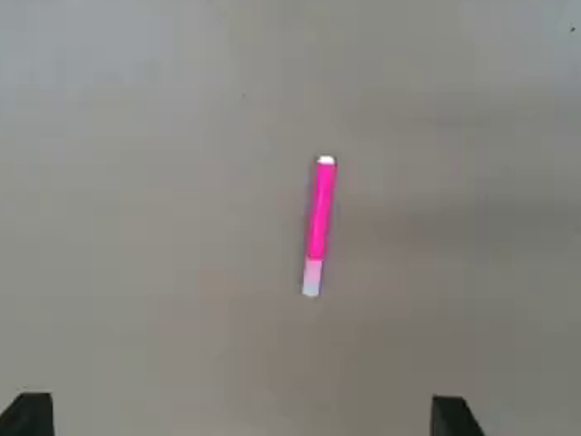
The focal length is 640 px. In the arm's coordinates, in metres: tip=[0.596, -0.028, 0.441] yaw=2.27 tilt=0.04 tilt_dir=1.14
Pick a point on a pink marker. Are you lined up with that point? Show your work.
Pink marker: at (327, 164)
Going straight down, the gripper lands at: (270, 173)
Error right in the picture ~ 0.052 m
Error up in the picture ~ 0.009 m
Picture right, in the arm's axes = (cos(yaw), sin(yaw)) = (cos(2.27), sin(2.27)) = (-0.644, 0.765)
Picture up, in the arm's axes = (-sin(yaw), cos(yaw)) = (-0.765, -0.644)
Move = error right * picture right + error up * picture up = 0.052 * (-0.644, 0.765) + 0.009 * (-0.765, -0.644) = (-0.040, 0.034) m
Goal = tip + move = (0.596, -0.028) + (-0.040, 0.034) = (0.556, 0.006) m
Distance to move = sqrt((-0.040)**2 + 0.034**2) = 0.052 m
Lined up (within 0.02 m)? 0.052 >= 0.02, so no
